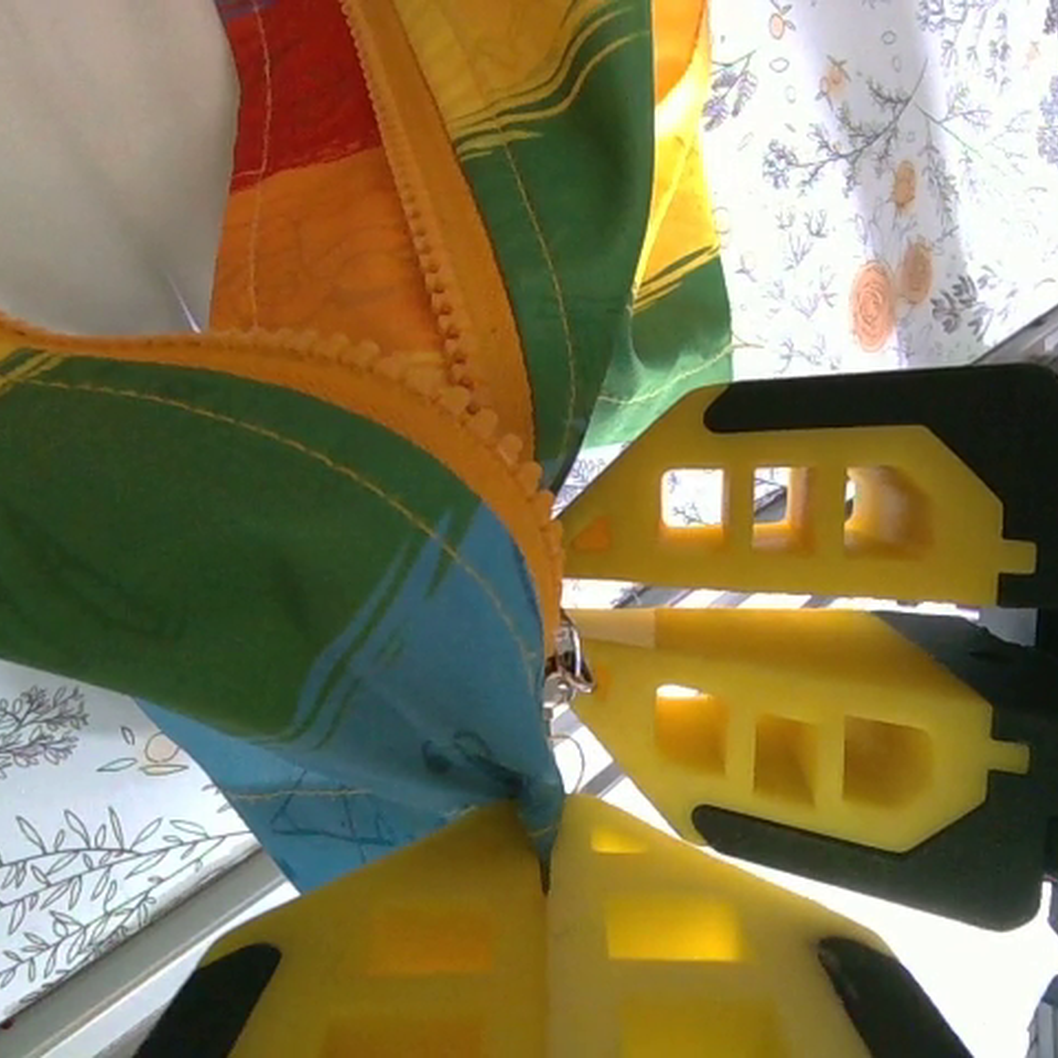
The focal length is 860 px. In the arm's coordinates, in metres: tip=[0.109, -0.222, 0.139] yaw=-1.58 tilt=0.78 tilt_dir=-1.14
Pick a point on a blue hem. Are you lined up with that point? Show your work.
Blue hem: pixel (402, 754)
Spot straight below the gripper: (161, 631)
Offset right in the image ≈ -0.017 m, after correcting for the viewing angle (in raw pixels, the point is right of the landing spot)
Offset up in the image ≈ 0.014 m, after correcting for the viewing angle (in raw pixels, the point is below the landing spot)
Image right, in the arm's axes = (cos(yaw), sin(yaw)) = (cos(-1.58), sin(-1.58)) = (-0.009, -1.000)
Image up, in the arm's axes = (-sin(yaw), cos(yaw)) = (1.000, -0.009)
Move = offset right * image right + offset up * image up = -0.017 * (-0.009, -1.000) + 0.014 * (1.000, -0.009) = (0.014, 0.017) m
New position = tip + move = (0.109, -0.222) + (0.014, 0.017) = (0.123, -0.205) m
Length of the move = sqrt(0.014^2 + 0.017^2) = 0.022 m
Lined up (within 0.02 m)? 0.022 >= 0.02, so no
